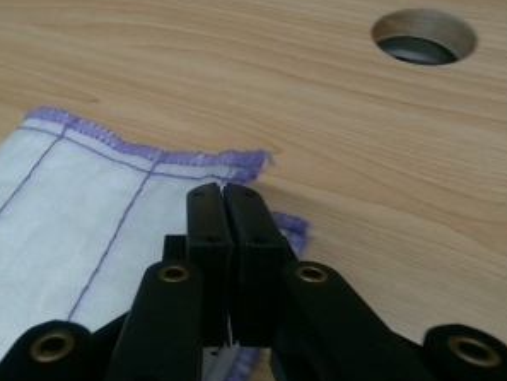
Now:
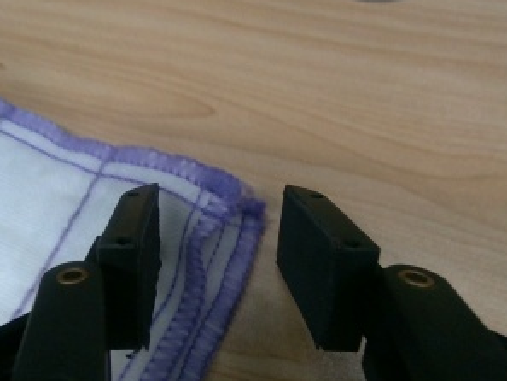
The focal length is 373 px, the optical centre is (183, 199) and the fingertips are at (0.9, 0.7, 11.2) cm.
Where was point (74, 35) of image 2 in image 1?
[158, 78]
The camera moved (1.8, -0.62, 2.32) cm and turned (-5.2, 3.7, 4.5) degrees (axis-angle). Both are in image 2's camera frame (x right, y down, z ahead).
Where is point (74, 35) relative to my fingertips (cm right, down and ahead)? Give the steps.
In image 1: (158, 78)
Lens distortion: small
Corrected for the turn = (158, 78) rotated by (5.2, -3.7, -4.5) degrees = (121, 42)
Shift in x = 121 − 74 = 47 px
Pixels from centre = 121 − 183 = -62 px
Depth = (focal length × move right − pixels from centre × move ahead) / shift = (373 × 1.8 − (-62) × 2.32) / 47 = (671.4 − (-143.84)) / 47 = 815.24 / 47 = 17.3 cm
Right of the camera = (x − centre x) × depth / focal length = (74 − 183) × 17.3 / 373 = -5.1 cm
Down from the camera = (y − centre y) × depth / focal length = (35 − 199) × 17.3 / 373 = -7.6 cm
From the fingertips = (right, down, depth) − fingertips = (-5.1, -7.6, 17.3) − (0.9, 0.7, 11.2) = (-6.0, -8.3, 6.1) cm
Between the fingers? no
